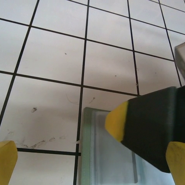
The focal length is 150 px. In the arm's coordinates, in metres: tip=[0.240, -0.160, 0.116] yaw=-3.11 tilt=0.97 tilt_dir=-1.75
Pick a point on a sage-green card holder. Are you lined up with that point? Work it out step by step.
Sage-green card holder: pixel (89, 153)
Going straight down, the gripper lands at: (64, 159)
Gap right in the image ≈ 0.031 m
Gap up in the image ≈ 0.007 m
Image right, in the arm's axes = (cos(yaw), sin(yaw)) = (cos(-3.11), sin(-3.11)) = (-1.000, -0.032)
Image up, in the arm's axes = (-sin(yaw), cos(yaw)) = (0.032, -1.000)
Move = gap right * image right + gap up * image up = 0.031 * (-1.000, -0.032) + 0.007 * (0.032, -1.000) = (-0.031, -0.008) m
Goal = tip + move = (0.240, -0.160) + (-0.031, -0.008) = (0.209, -0.168) m
Distance to move = sqrt((-0.031)^2 + (-0.008)^2) = 0.032 m
Lined up (within 0.02 m)? 0.032 >= 0.02, so no
